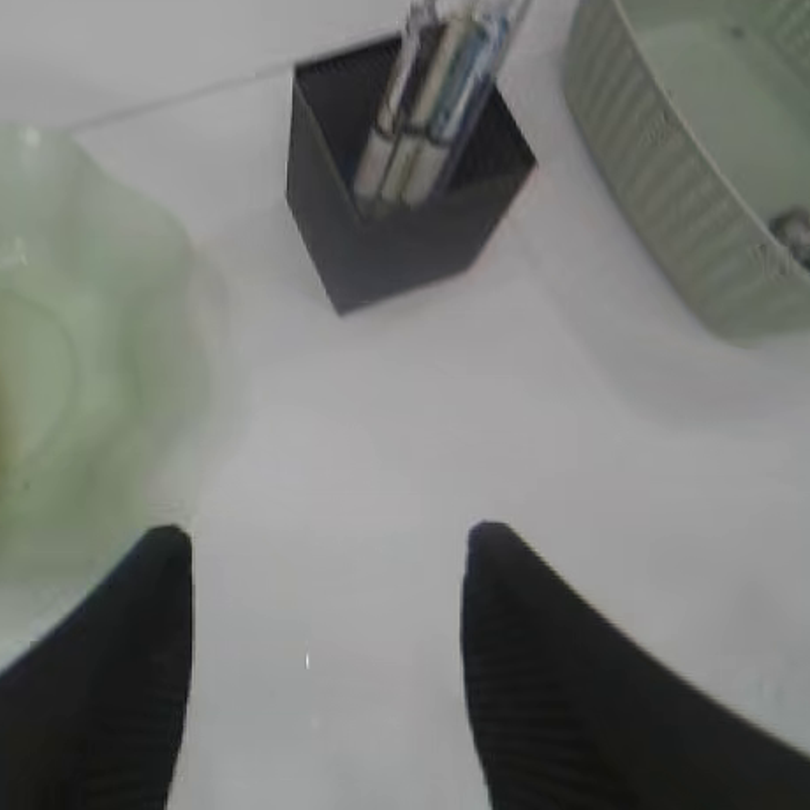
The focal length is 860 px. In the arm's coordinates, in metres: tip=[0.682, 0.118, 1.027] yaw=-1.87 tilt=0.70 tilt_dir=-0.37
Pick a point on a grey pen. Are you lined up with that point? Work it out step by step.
Grey pen: at (423, 13)
Where the gripper would land if lowered straight down: (282, 631)
Error right in the image ≈ 0.046 m
Error up in the image ≈ 0.222 m
Image right, in the arm's axes = (cos(yaw), sin(yaw)) = (cos(-1.87), sin(-1.87)) = (-0.295, -0.956)
Image up, in the arm's axes = (-sin(yaw), cos(yaw)) = (0.956, -0.295)
Move = error right · image right + error up · image up = 0.046 · (-0.295, -0.956) + 0.222 · (0.956, -0.295) = (0.199, -0.109) m
Goal = tip + move = (0.682, 0.118) + (0.199, -0.109) = (0.881, 0.009) m
Length of the move = √(0.199² + (-0.109)²) = 0.227 m
Lined up (within 0.02 m)? 0.227 ≥ 0.02, so no
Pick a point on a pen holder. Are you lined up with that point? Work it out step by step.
Pen holder: at (368, 259)
Where the gripper would land if lowered straight down: (282, 631)
Error right in the image ≈ 0.029 m
Error up in the image ≈ 0.143 m
Image right, in the arm's axes = (cos(yaw), sin(yaw)) = (cos(-1.87), sin(-1.87)) = (-0.295, -0.956)
Image up, in the arm's axes = (-sin(yaw), cos(yaw)) = (0.956, -0.295)
Move = error right · image right + error up · image up = 0.029 · (-0.295, -0.956) + 0.143 · (0.956, -0.295) = (0.128, -0.070) m
Goal = tip + move = (0.682, 0.118) + (0.128, -0.070) = (0.810, 0.048) m
Length of the move = √(0.128² + (-0.070)²) = 0.146 m
Lined up (within 0.02 m)? 0.146 ≥ 0.02, so no
